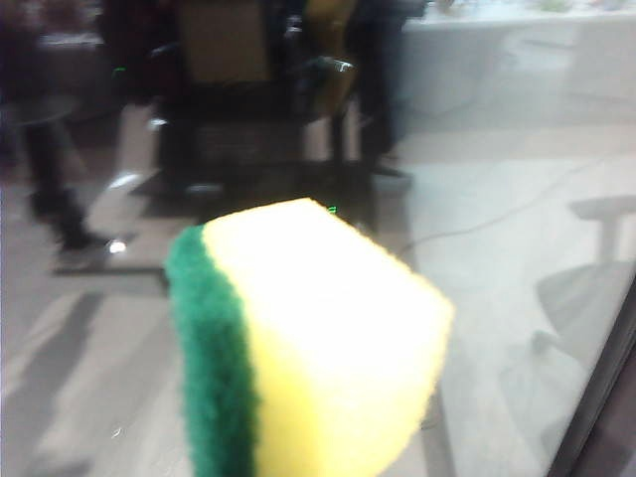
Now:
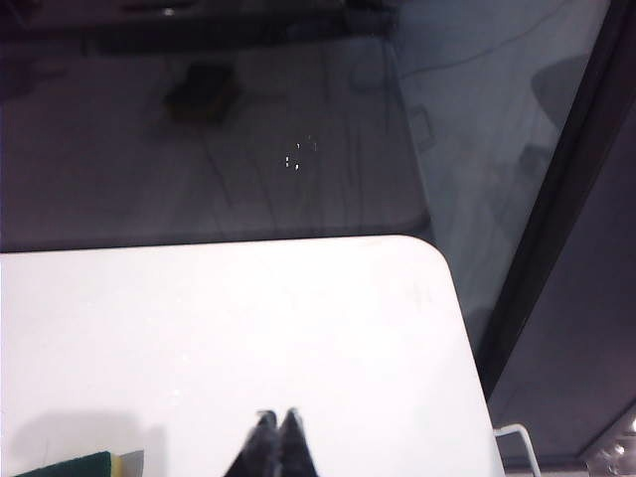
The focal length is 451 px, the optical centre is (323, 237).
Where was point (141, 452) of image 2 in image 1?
out of view
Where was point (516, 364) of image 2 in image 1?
out of view
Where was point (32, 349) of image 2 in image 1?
out of view
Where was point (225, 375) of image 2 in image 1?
out of view
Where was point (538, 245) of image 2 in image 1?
out of view
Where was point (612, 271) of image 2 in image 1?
out of view
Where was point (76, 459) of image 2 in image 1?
out of view
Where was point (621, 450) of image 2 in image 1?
out of view
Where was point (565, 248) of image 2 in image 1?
out of view
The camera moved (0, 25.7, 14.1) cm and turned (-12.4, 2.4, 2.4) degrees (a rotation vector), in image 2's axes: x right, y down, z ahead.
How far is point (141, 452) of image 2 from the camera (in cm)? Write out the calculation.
In image 1: out of view, so can't triangulate
Estimated depth ~ 34.3 cm
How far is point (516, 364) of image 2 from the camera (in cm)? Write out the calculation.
In image 1: out of view, so can't triangulate
Estimated depth ~ 62.6 cm
